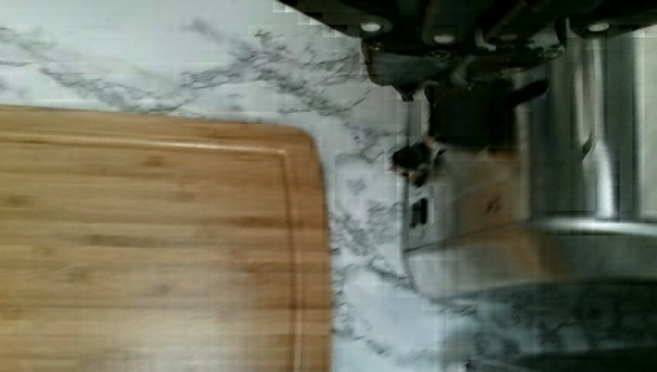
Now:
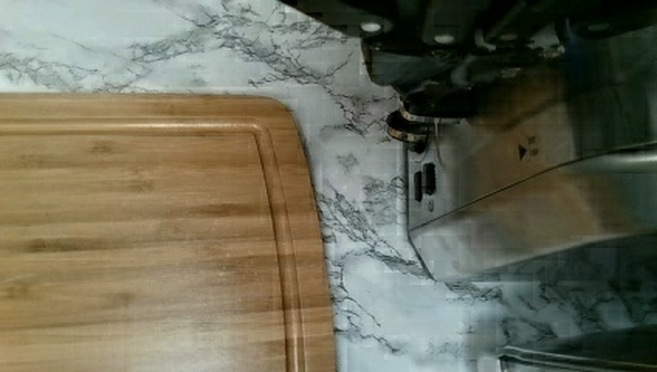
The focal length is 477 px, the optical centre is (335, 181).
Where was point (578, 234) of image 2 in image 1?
[526, 275]
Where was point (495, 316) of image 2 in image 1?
[469, 330]
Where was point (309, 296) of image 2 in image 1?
[313, 300]
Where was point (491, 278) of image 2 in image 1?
[468, 298]
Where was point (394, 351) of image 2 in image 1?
[380, 352]
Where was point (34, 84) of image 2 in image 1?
[99, 102]
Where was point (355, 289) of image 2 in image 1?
[352, 296]
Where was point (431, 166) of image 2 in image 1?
[425, 201]
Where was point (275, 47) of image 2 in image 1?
[303, 82]
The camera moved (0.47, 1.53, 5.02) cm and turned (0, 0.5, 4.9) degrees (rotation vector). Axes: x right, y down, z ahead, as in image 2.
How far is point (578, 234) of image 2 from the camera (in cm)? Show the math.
Match in image 1: (526, 275)
Lens distortion: small
Corrected for the turn = (526, 275) rotated by (0, -0.5, -4.9) degrees = (528, 258)
Parallax in x = 528 - 578 = -50 px
Pixels from centre = 528 - 335 = 193 px
Depth = (focal length * move right - pixels from centre * move ahead) / parallax = (477 * 0.47 - 193 * 5.02) / (-50) = (224.19 - 968.86) / (-50) = -744.67 / (-50) = 14.9 cm
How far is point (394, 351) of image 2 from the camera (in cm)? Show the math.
Match in image 1: (380, 352)
Lens distortion: small
Corrected for the turn = (380, 352) rotated by (0, -0.5, -4.9) degrees = (390, 348)
Parallax in x = 390 - 394 = -4 px, too small to triangulate
Depth by eye ~ 27.5 cm
